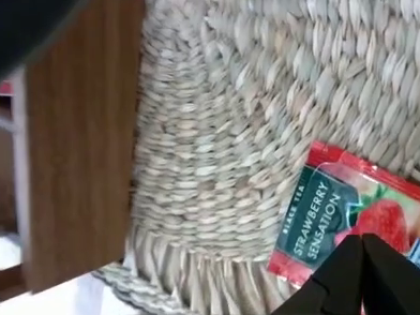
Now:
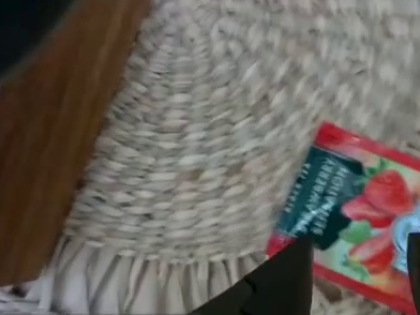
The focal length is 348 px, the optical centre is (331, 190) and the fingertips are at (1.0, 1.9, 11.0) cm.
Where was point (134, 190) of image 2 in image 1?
[170, 194]
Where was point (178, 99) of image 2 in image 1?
[186, 109]
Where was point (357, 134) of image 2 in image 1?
[354, 153]
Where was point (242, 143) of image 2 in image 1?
[245, 156]
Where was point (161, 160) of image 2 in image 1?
[183, 169]
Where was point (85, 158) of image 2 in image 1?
[130, 163]
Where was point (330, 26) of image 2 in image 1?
[321, 10]
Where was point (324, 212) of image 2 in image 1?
[316, 239]
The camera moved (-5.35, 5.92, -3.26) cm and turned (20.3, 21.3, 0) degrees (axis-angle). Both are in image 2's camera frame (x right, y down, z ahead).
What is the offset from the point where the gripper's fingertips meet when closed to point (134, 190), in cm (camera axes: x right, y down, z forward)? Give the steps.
Match in image 1: (170, 194)
Lens distortion: small
Without the rotation = (170, 194) rotated by (-20.3, -21.3, 0) degrees = (-58, 348)
Shift in x = -58 − 134 = -192 px
Pixels from centre = -58 − 331 = -389 px
Depth = (focal length × move right − pixels from centre × move ahead) ÷ shift = (348 × (-5.35) − (-389) × (-3.26)) ÷ (-192) = (-1861.8 − 1268.14) ÷ (-192) = -3129.94 ÷ (-192) = 16.3 cm
Right of the camera = (x − centre x) × depth ÷ focal length = (134 − 331) × 16.3 ÷ 348 = -9.2 cm
Down from the camera = (y − centre y) × depth ÷ focal length = (190 − 190) × 16.3 ÷ 348 = 0.0 cm
Offset = (right, down, depth) − fingertips = (-9.2, 0.0, 16.3) − (1.0, 1.9, 11.0) = (-10.2, -1.9, 5.3) cm
Between the fingers? no
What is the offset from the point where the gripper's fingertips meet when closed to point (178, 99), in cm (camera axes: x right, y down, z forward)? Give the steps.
Match in image 1: (186, 109)
Lens distortion: small
Without the rotation = (186, 109) rotated by (-20.3, -21.3, 0) degrees = (1, 231)
Shift in x = 1 − 178 = -177 px
Pixels from centre = 1 − 331 = -330 px
Depth = (focal length × move right − pixels from centre × move ahead) ÷ shift = (348 × (-5.35) − (-330) × (-3.26)) ÷ (-177) = (-1861.8 − 1075.8) ÷ (-177) = -2937.6 ÷ (-177) = 16.6 cm
Right of the camera = (x − centre x) × depth ÷ focal length = (178 − 331) × 16.6 ÷ 348 = -7.3 cm
Down from the camera = (y − centre y) × depth ÷ focal length = (99 − 190) × 16.6 ÷ 348 = -4.3 cm
Offset = (right, down, depth) − fingertips = (-7.3, -4.3, 16.6) − (1.0, 1.9, 11.0) = (-8.3, -6.2, 5.6) cm
Between the fingers? no
